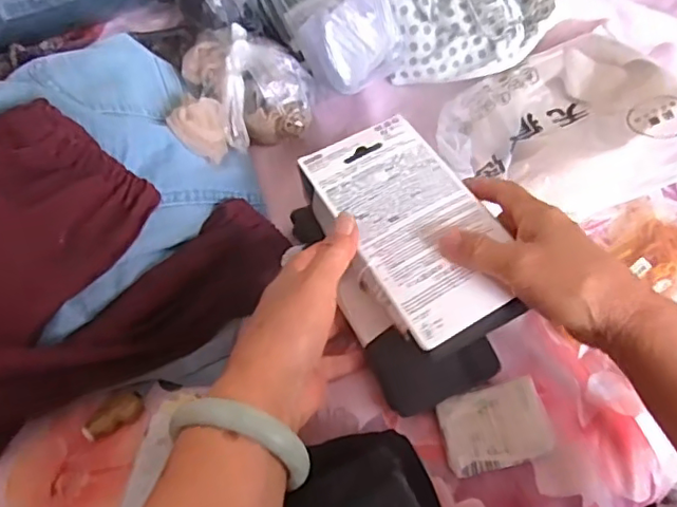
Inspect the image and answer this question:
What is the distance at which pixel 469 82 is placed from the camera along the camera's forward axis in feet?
1.896

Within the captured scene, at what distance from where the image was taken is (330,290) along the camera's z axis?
367 mm

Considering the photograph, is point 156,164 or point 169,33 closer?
point 156,164

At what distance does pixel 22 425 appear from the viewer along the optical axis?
0.432 metres

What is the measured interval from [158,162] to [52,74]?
0.115 metres

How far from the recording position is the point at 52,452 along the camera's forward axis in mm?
436

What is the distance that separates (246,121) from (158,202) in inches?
4.71

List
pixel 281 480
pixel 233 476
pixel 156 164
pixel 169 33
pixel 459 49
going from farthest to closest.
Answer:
1. pixel 169 33
2. pixel 459 49
3. pixel 156 164
4. pixel 281 480
5. pixel 233 476

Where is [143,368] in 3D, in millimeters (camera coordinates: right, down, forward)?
(-138, 82, 446)

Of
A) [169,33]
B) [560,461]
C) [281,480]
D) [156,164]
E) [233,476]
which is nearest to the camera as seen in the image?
[233,476]

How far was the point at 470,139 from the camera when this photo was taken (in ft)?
1.702

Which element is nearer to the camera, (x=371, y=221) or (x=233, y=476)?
(x=233, y=476)

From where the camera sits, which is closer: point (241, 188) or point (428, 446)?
point (428, 446)

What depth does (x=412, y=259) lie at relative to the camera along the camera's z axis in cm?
40.7

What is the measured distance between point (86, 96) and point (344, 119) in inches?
8.63

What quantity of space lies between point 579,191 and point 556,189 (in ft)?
0.064

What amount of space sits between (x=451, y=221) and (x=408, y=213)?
0.031m

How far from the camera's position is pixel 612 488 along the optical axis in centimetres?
41.6

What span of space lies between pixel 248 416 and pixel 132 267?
0.201 metres

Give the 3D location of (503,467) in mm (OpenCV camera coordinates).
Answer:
(115, 148, 418)

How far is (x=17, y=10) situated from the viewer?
0.577 meters

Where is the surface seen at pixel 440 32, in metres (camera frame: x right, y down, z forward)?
(0.093, -0.200, 0.556)

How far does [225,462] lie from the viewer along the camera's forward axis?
290mm
